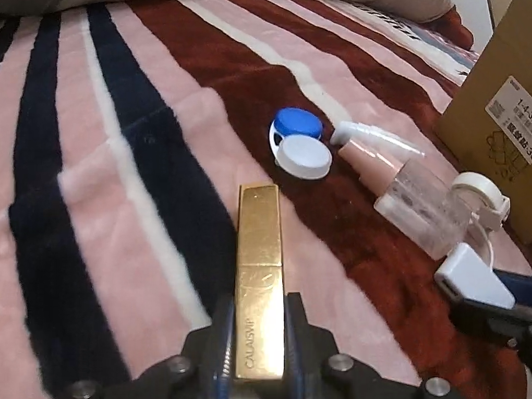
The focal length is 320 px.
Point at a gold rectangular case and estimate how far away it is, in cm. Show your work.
Position in the image: (258, 278)
Endpoints: (235, 282), (283, 282)
Span in the image = 283 − 235 = 48 px
Physical span ≈ 1.8 cm
Depth = focal length × physical span / span in the image = 320 × 1.8 / 48 = 12.0 cm
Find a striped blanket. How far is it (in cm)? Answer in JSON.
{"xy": [92, 190], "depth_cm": 14.3}
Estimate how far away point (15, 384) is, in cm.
8.3
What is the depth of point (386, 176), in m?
0.172
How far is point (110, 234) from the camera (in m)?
0.133
